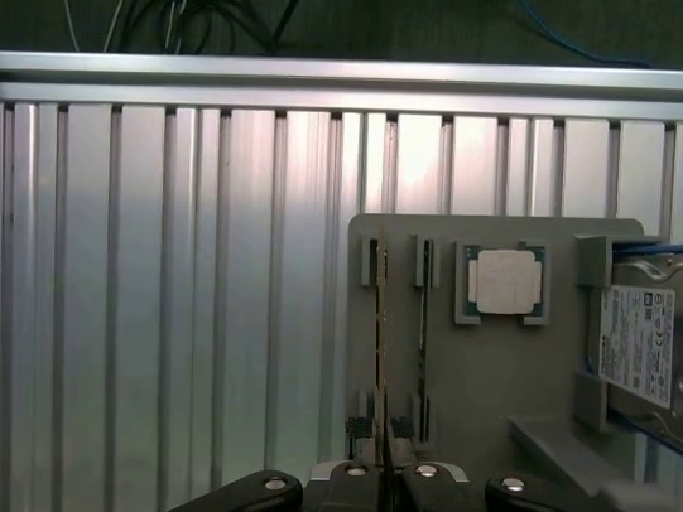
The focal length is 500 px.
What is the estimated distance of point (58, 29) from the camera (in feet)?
4.162

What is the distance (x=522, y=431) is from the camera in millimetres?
327

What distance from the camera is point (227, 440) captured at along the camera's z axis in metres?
0.359

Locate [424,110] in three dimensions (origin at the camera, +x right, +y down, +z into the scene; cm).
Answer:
(6.0, -10.4, 36.2)

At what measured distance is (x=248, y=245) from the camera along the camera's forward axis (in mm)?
362

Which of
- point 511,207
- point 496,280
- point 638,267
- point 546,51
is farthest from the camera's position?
point 546,51

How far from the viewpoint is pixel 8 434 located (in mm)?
362

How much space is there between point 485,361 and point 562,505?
0.867ft

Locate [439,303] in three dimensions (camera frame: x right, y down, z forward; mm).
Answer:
(69, 33, 347)

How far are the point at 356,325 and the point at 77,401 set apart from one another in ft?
0.706

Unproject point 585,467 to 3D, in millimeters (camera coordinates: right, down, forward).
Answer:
(128, 111, 253)

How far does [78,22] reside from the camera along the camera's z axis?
1267 mm

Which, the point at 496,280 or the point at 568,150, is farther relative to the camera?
the point at 568,150

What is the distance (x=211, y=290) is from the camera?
1.187 feet

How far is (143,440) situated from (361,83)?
307mm

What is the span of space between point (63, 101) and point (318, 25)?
979 millimetres

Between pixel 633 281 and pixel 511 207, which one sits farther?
pixel 511 207

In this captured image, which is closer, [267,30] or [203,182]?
[203,182]

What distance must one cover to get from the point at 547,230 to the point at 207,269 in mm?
244

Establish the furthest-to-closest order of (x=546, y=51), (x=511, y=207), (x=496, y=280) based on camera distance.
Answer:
(x=546, y=51), (x=511, y=207), (x=496, y=280)

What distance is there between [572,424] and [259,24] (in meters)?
1.186

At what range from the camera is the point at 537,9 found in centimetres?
120.8

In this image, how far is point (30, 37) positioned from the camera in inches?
50.01
